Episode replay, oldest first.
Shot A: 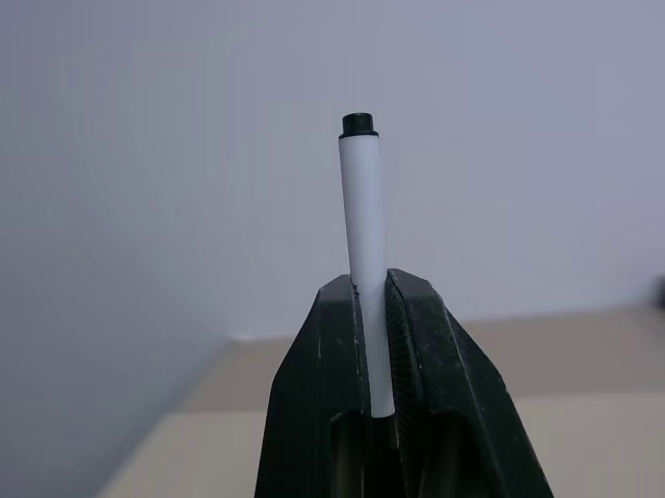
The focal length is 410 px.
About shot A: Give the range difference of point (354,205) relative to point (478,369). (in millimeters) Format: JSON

{"result_mm": 28}

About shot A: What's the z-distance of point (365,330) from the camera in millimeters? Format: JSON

{"result_mm": 88}

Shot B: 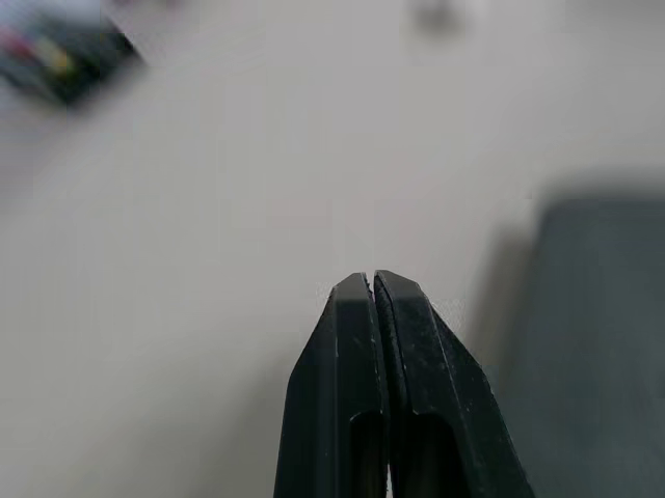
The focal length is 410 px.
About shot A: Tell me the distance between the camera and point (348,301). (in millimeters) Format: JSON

{"result_mm": 79}

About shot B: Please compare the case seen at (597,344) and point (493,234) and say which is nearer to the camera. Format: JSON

{"result": "case seen at (597,344)"}

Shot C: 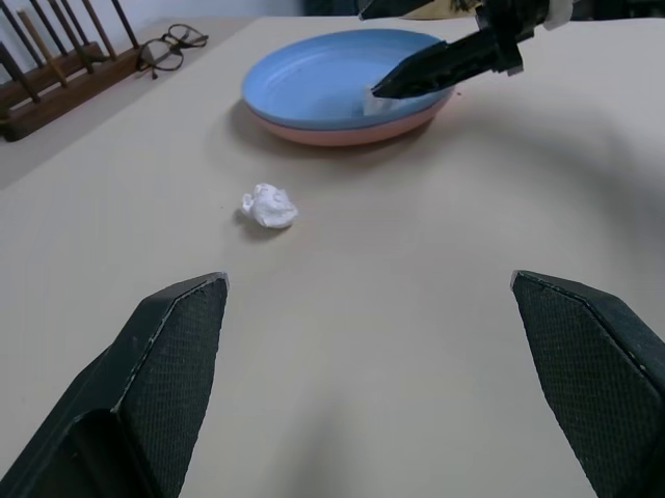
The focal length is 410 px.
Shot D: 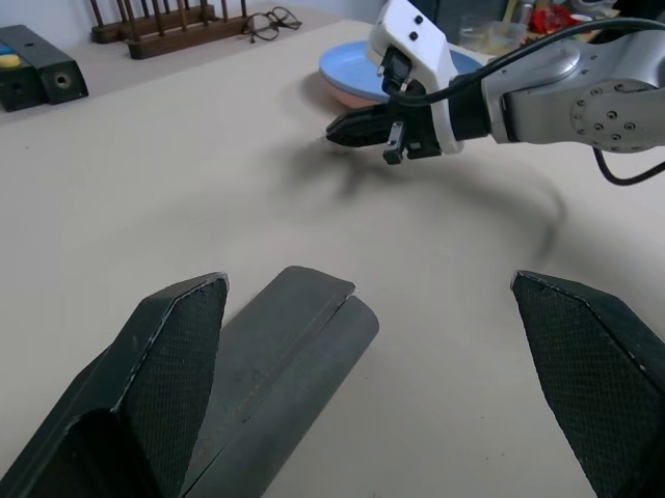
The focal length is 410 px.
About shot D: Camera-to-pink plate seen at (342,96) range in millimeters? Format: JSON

{"result_mm": 428}

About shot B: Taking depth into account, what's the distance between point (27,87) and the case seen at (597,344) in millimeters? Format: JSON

{"result_mm": 509}

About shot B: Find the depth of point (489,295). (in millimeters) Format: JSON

{"result_mm": 158}

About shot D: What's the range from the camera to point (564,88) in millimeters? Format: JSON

{"result_mm": 252}

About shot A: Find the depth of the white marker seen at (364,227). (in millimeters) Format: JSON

{"result_mm": 90}

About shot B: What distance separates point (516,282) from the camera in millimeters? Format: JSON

{"result_mm": 156}

